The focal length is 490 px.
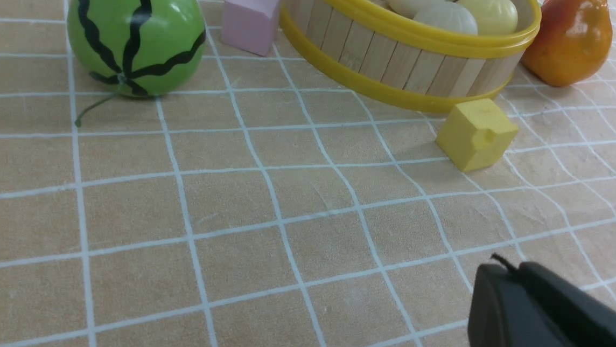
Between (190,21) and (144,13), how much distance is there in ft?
0.091

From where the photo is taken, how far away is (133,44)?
0.266 m

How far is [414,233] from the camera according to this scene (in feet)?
0.943

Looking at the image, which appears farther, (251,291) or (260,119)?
(260,119)

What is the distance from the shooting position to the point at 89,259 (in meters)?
0.228

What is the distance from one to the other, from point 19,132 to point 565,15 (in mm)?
422

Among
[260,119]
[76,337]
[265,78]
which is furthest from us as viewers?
[265,78]

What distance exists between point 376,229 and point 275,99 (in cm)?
12.0

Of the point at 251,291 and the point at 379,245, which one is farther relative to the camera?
the point at 379,245

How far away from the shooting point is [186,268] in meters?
0.237

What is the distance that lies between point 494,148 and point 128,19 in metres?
0.243

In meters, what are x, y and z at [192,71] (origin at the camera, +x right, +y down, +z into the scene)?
(-0.071, -0.063, 0.304)

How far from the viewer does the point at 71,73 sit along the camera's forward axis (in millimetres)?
307

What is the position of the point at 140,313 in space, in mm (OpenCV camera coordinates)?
(-74, 62, 217)

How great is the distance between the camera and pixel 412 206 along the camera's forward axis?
302 mm

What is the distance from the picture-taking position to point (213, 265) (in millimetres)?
241

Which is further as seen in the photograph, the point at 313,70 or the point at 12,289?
the point at 313,70

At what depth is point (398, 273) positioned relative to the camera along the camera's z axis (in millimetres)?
265

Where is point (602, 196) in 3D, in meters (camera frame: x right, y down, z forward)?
(0.219, 0.017, 0.356)

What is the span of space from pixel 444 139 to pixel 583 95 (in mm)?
209

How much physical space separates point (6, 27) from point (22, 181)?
13.4 centimetres

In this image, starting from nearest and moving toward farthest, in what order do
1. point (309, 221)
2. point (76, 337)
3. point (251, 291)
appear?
point (76, 337), point (251, 291), point (309, 221)

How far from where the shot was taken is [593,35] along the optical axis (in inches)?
16.31
